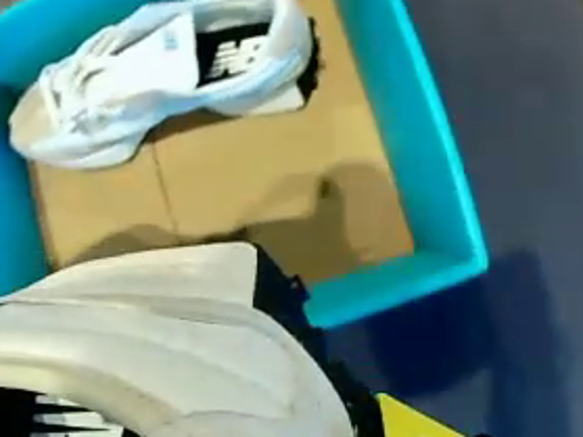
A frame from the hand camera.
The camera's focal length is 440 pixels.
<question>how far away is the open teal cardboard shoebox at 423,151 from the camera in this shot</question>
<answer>approx. 12.2 inches</answer>
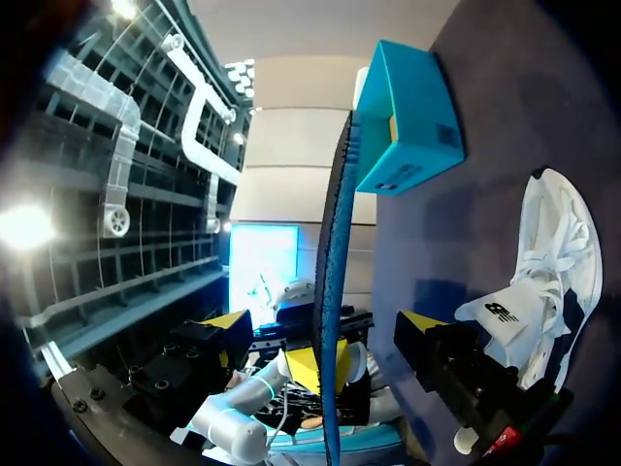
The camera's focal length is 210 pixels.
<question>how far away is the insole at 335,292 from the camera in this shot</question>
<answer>approx. 2.5 inches</answer>
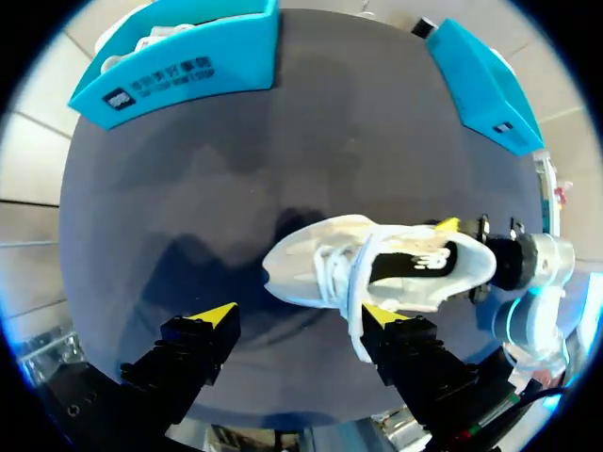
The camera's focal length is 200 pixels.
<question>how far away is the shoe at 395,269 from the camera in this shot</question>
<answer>approx. 9.2 inches</answer>
